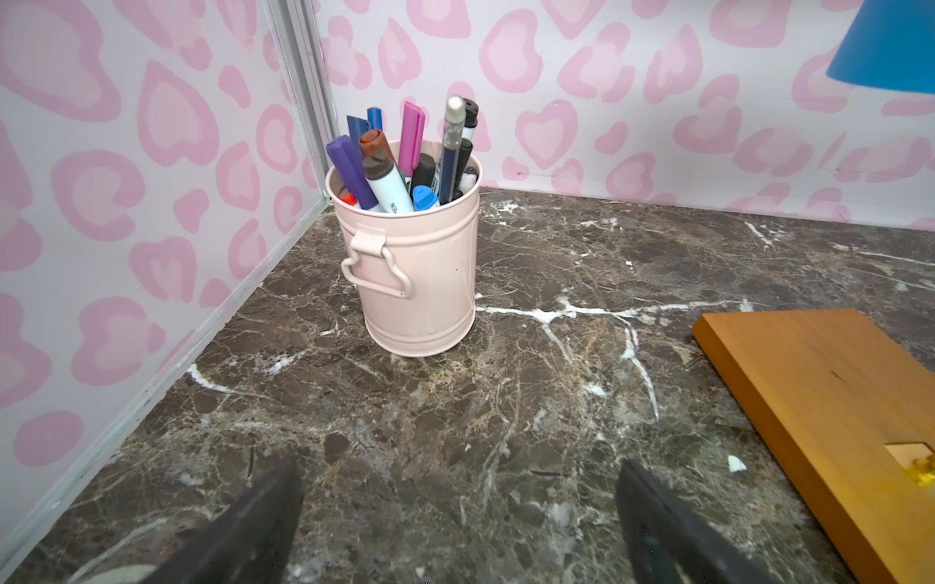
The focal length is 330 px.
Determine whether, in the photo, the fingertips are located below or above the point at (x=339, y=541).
above
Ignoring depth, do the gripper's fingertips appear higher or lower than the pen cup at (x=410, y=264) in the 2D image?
lower
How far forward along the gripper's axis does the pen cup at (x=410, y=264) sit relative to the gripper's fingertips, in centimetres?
approximately 11.2 centimetres
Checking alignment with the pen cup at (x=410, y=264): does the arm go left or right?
left
